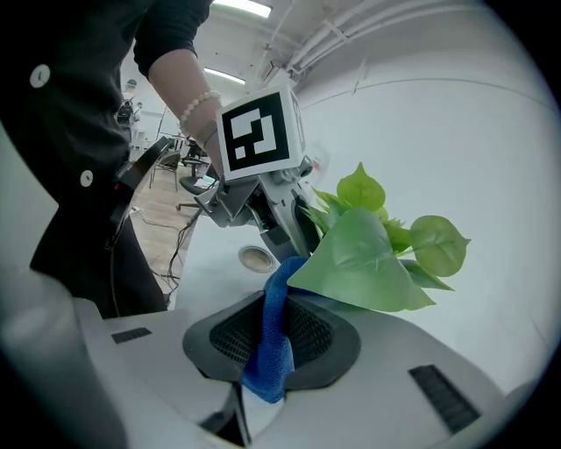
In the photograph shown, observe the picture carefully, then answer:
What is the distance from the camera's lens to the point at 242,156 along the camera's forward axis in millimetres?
102

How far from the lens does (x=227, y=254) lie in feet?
0.64

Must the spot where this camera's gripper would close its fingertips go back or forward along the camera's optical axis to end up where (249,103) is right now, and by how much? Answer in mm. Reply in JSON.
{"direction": "back", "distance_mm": 23}

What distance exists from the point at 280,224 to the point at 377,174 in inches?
38.91

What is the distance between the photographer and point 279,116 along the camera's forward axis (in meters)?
0.08

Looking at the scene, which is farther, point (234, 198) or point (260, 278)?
point (260, 278)

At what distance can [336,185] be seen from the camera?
1082 millimetres

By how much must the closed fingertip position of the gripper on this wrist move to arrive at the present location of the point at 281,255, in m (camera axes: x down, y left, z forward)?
(-0.020, -0.010, 0.032)

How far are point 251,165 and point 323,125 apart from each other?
5.824ft

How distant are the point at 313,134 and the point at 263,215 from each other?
6.098 ft

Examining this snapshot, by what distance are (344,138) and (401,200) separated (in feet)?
2.65

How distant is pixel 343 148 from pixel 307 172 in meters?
1.24

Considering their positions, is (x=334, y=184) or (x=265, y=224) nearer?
(x=265, y=224)

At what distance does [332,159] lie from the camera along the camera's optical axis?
45.74 inches

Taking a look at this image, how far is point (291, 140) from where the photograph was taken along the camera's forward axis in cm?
8.8

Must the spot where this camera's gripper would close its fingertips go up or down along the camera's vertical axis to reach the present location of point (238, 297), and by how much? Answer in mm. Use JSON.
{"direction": "down", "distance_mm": 34}

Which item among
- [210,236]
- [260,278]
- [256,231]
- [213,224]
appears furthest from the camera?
[256,231]

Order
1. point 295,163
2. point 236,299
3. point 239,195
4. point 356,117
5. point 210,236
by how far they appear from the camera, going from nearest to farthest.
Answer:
point 295,163, point 239,195, point 236,299, point 210,236, point 356,117

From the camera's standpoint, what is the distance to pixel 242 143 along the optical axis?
0.10 m

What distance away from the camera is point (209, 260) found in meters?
0.17

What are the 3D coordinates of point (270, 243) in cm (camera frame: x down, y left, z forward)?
(1.9, 0.9, 13.7)

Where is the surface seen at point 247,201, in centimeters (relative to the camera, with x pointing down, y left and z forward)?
(-2.3, 3.0, 12.5)

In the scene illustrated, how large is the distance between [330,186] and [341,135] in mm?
542

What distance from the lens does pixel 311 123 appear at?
1589mm

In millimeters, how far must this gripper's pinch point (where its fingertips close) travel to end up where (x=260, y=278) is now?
85

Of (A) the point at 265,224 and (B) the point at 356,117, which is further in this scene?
(B) the point at 356,117

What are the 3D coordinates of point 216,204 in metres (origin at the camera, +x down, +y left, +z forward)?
(-0.026, 0.080, 0.160)
